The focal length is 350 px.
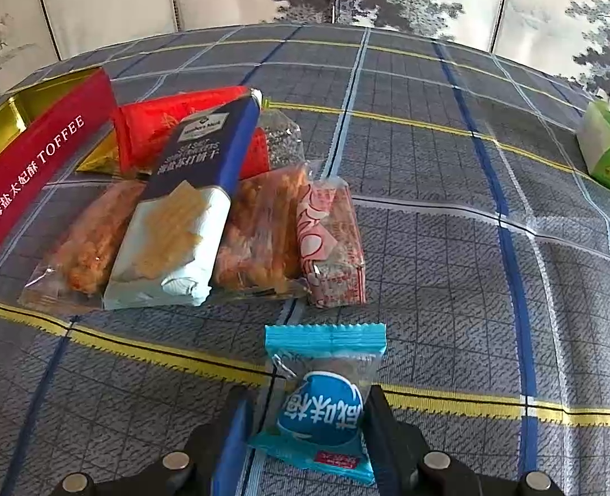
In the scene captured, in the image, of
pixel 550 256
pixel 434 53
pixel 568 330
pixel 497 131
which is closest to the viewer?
pixel 568 330

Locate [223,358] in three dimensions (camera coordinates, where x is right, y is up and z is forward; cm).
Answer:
(-3.3, -4.3, 13.0)

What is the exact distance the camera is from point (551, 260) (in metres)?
0.163

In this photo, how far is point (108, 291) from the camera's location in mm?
135

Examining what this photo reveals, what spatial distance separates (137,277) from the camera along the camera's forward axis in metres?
0.127

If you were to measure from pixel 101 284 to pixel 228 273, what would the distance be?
0.205 ft

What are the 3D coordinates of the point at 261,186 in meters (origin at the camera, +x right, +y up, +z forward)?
(-0.022, 0.031, 0.171)

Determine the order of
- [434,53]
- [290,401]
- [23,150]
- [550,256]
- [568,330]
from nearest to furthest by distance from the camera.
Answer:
[290,401] → [568,330] → [550,256] → [23,150] → [434,53]

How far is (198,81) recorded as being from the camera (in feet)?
1.067

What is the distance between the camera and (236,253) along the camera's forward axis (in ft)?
0.455

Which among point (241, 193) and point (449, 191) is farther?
point (449, 191)

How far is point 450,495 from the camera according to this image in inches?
2.19

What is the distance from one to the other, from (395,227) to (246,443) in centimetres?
12.8

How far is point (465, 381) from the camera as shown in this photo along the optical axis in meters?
0.121

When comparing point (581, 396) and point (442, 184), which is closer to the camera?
point (581, 396)

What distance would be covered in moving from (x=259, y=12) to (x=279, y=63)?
2.412ft

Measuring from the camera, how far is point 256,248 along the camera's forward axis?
0.450ft

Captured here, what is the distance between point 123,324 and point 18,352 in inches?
2.59

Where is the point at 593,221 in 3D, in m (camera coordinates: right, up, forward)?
(0.209, 0.029, 0.190)

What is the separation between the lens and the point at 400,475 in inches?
2.56

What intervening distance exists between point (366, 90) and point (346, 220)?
21.3 cm

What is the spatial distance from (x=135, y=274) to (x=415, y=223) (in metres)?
0.139

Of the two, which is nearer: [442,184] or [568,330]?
[568,330]
